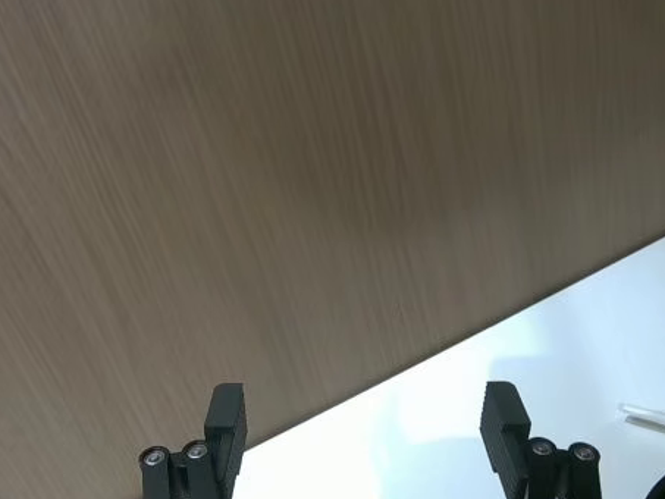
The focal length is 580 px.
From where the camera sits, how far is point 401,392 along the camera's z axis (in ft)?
1.382

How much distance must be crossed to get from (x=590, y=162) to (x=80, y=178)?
1.269ft

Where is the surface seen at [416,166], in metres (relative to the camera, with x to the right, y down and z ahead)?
(0.059, -0.058, 0.411)

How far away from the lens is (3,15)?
0.964 ft

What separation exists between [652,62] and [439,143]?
21.2 centimetres

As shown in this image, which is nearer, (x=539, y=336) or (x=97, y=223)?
(x=97, y=223)

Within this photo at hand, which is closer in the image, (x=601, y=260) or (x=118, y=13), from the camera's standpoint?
(x=118, y=13)

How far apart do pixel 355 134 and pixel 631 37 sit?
25.2 cm

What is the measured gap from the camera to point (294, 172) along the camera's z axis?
0.376 meters

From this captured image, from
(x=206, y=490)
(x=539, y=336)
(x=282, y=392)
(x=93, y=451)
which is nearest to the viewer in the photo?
(x=206, y=490)

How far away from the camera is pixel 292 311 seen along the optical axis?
399 mm

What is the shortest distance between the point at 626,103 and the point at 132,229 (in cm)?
39.8

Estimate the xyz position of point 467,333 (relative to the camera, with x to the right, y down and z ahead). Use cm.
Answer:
(11.1, 6.9, 46.8)

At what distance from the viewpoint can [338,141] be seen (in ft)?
1.257

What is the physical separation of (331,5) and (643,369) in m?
0.309

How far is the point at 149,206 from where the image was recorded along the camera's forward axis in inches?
13.54

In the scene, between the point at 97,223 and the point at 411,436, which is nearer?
the point at 97,223

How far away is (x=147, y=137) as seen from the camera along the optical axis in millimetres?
335

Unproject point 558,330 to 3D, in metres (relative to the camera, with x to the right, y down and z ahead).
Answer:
(0.174, 0.063, 0.438)

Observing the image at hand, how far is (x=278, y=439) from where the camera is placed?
1.346 ft

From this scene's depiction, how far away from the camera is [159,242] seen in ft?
1.153

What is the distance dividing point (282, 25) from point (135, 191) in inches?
5.15

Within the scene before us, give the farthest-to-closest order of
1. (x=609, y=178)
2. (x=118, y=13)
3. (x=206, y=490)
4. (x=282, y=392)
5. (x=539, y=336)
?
(x=609, y=178) → (x=539, y=336) → (x=282, y=392) → (x=118, y=13) → (x=206, y=490)
